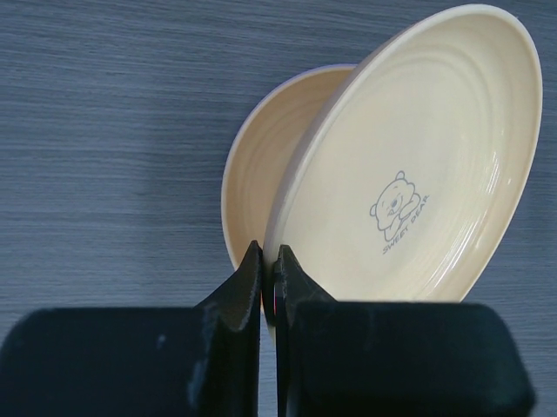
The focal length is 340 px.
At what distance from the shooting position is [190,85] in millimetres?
258

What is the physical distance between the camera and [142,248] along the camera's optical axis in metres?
0.250

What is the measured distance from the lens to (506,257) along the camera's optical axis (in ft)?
0.989

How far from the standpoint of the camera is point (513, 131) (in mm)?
201

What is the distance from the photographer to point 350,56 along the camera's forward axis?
280 mm

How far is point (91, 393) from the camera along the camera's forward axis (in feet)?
0.095

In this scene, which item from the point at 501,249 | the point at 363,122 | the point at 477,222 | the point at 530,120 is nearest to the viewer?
the point at 363,122

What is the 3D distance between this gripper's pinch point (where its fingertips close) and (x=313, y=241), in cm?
2.5

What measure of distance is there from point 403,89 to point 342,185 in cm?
5.4

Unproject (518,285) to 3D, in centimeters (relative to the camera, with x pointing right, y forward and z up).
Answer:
(21.4, 30.3, -6.7)

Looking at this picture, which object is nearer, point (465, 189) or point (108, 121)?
point (465, 189)

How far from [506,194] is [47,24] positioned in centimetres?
33.4

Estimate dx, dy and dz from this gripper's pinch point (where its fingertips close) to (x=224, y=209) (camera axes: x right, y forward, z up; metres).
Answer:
(-0.030, 0.062, 0.019)

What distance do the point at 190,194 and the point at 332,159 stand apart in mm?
136

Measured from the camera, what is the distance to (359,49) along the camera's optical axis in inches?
11.06

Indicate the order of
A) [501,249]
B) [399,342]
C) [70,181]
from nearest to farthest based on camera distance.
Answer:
[399,342], [70,181], [501,249]

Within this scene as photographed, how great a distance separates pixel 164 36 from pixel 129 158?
9.6 centimetres

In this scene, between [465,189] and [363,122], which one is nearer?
[363,122]

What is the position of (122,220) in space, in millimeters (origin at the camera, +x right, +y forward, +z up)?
(-114, 248, -7)

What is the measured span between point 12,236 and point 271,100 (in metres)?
0.202

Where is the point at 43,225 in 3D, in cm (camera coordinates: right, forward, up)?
(-16.6, 23.9, -1.1)

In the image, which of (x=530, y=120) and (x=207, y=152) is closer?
(x=530, y=120)

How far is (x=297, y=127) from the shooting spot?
0.800 feet

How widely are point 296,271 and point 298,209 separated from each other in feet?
0.156

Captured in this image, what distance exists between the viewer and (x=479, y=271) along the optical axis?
22.4 cm

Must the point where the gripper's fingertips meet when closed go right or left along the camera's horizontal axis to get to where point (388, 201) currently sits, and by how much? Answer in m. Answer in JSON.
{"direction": "right", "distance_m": 0.062}

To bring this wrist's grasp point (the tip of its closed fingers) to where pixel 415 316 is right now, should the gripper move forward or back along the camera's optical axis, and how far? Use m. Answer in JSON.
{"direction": "back", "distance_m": 0.115}
